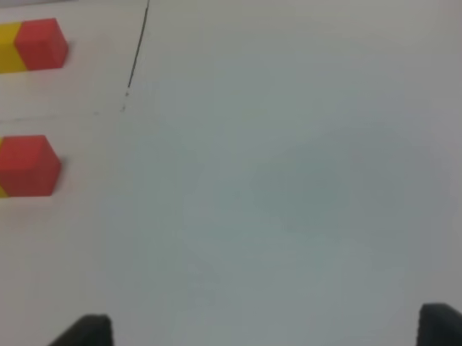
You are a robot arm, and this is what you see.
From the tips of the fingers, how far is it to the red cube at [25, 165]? I'd put it at 15.1 inches.
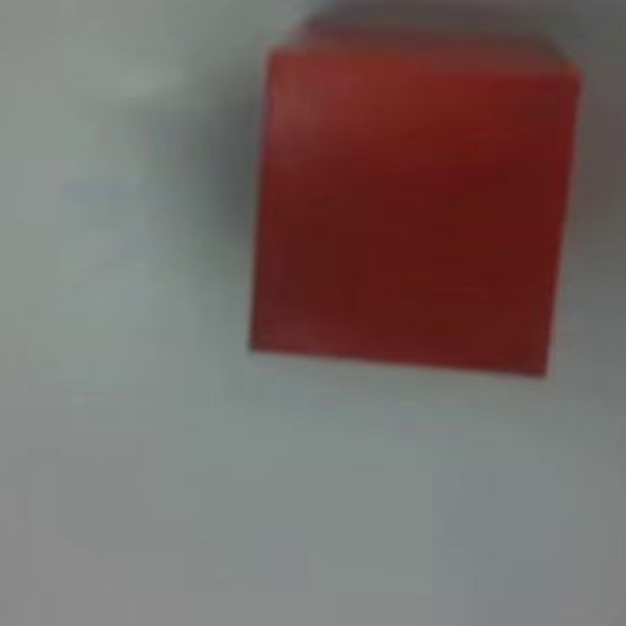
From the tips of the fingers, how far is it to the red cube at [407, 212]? I'd put it at 1.8 inches.
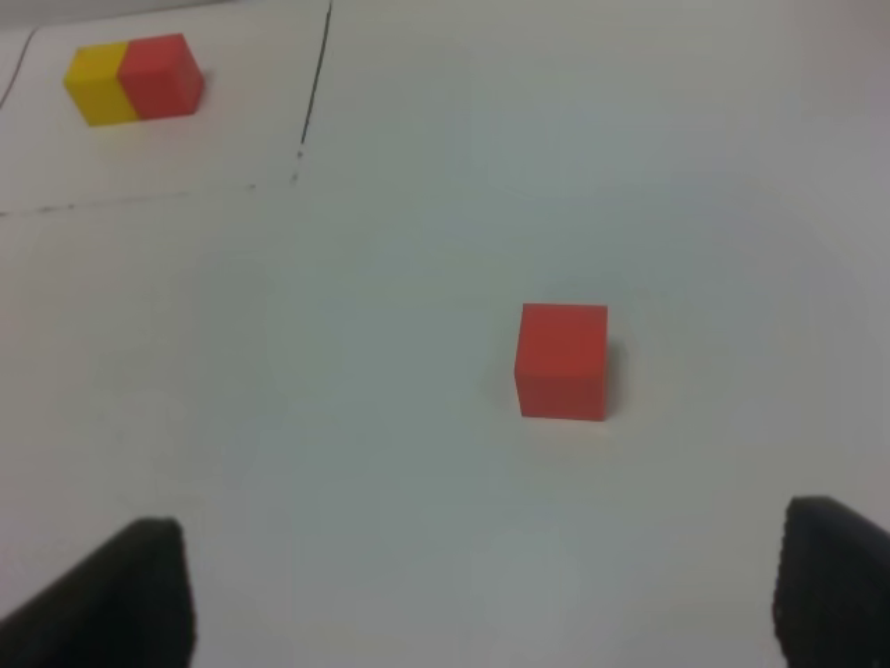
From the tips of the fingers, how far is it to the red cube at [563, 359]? I'd put it at 10.1 inches.
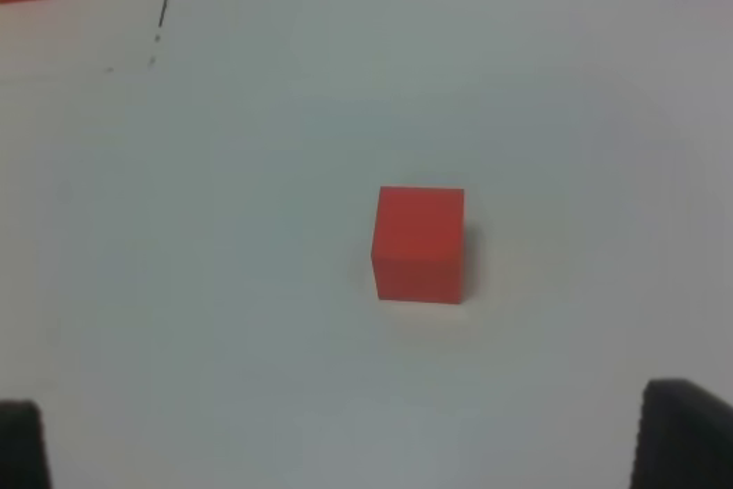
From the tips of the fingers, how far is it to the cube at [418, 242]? I'd put it at 10.1 inches.
